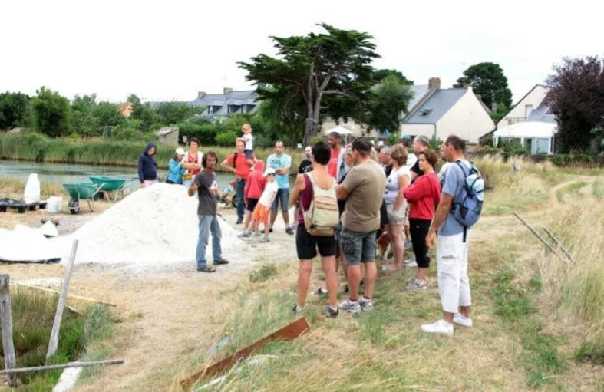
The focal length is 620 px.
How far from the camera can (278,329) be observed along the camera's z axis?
465cm

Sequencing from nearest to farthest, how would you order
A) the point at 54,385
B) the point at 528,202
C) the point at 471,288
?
1. the point at 54,385
2. the point at 471,288
3. the point at 528,202

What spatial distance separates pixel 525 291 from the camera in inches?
245

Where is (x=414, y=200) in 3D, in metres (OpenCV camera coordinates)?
(1.11, 0.05, 6.16)

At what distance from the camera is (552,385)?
4.37 m

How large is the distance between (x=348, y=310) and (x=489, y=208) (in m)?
7.94

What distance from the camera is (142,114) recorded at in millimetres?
61938

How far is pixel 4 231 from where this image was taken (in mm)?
9281

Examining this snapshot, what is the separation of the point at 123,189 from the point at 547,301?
47.5ft

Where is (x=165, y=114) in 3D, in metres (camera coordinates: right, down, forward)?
(-14.20, -8.46, 64.81)

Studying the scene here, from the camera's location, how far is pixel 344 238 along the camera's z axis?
17.8ft

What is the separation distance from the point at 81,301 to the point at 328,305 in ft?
9.41

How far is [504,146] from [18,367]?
28.8 meters

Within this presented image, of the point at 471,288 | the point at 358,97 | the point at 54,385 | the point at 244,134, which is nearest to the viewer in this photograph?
the point at 54,385

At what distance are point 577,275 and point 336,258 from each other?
2275 mm

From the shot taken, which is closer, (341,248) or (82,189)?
(341,248)

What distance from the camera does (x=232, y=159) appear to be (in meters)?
11.1

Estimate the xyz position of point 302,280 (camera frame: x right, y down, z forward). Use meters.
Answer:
(0.00, 0.73, 5.36)

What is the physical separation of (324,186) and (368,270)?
3.14 feet

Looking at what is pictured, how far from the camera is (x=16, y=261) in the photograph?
8.54m

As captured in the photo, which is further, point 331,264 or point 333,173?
point 333,173

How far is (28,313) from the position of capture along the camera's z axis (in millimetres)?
6707

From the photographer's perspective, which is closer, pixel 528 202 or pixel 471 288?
pixel 471 288
